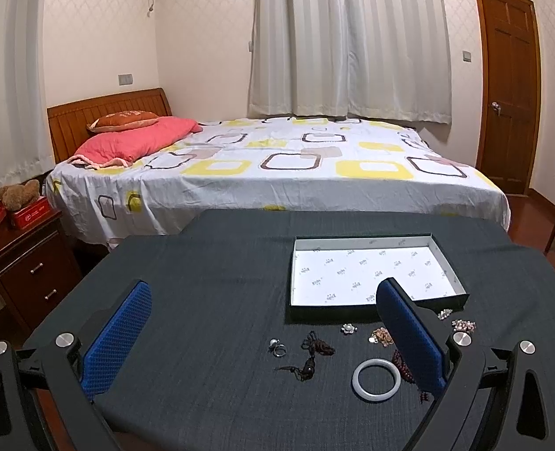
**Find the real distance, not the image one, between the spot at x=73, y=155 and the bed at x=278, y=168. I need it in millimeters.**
Approx. 1248 mm

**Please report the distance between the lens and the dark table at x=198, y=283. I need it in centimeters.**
Approx. 52 cm

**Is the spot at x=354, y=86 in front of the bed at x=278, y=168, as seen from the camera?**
No

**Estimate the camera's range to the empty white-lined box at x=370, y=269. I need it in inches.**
Approx. 21 in

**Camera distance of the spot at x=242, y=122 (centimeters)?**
Approx. 205 cm

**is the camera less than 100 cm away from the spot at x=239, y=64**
No

